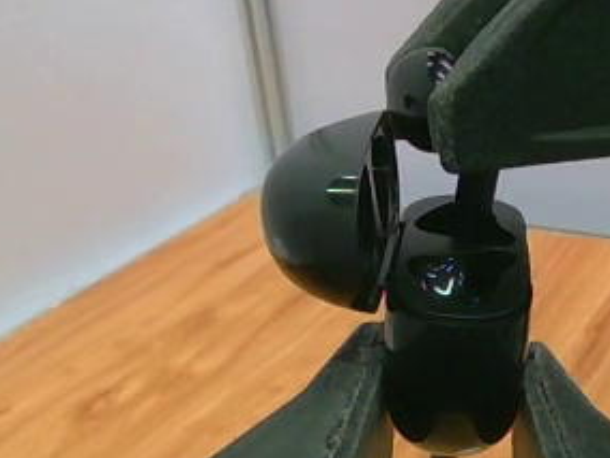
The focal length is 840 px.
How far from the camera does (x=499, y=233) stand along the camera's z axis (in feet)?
0.401

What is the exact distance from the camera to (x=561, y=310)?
2.071 ft

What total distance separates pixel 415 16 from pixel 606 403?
0.489m

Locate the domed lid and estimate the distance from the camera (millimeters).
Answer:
(327, 213), 110 millimeters

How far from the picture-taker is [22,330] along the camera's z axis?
2.441 ft

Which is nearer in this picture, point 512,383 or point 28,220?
point 512,383

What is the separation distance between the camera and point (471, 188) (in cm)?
12.3

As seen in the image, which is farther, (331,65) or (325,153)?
(331,65)

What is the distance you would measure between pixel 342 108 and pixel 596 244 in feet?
1.176

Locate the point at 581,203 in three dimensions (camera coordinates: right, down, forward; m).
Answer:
(0.286, -0.027, 0.840)

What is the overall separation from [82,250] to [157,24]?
23.4 cm

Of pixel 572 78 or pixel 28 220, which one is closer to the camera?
pixel 572 78

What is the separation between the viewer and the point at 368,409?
10.4 cm

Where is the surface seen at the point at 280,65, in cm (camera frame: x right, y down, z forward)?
(-2.5, -18.8, 99.1)

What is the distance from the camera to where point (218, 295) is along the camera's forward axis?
0.747 meters

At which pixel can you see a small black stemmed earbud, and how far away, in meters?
(484, 181), 0.122 meters

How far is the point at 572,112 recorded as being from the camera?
0.116m

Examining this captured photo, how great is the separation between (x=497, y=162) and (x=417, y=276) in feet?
0.065

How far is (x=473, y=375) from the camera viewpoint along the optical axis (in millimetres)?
111
